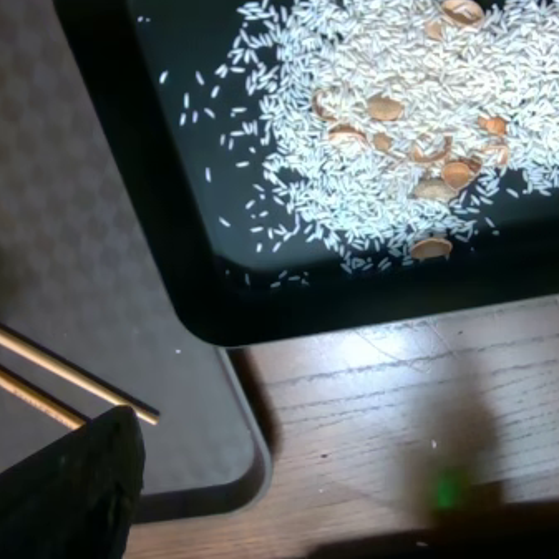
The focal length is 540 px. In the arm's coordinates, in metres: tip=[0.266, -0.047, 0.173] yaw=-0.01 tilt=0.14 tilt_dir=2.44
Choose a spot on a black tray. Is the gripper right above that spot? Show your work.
Black tray: at (551, 254)
Spot straight below the gripper: (394, 205)
Gap right in the picture ≈ 0.077 m
Gap up in the picture ≈ -0.020 m
Picture right, in the arm's axes = (cos(yaw), sin(yaw)) = (cos(-0.01), sin(-0.01)) = (1.000, -0.010)
Picture up, in the arm's axes = (-sin(yaw), cos(yaw)) = (0.010, 1.000)
Move = gap right × picture right + gap up × picture up = 0.077 × (1.000, -0.010) + (-0.020) × (0.010, 1.000) = (0.077, -0.021) m
Target = tip + move = (0.266, -0.047) + (0.077, -0.021) = (0.343, -0.068) m
Distance to move = √(0.077² + (-0.021)²) = 0.080 m
Lined up (within 0.02 m)? 0.080 ≥ 0.02, so no
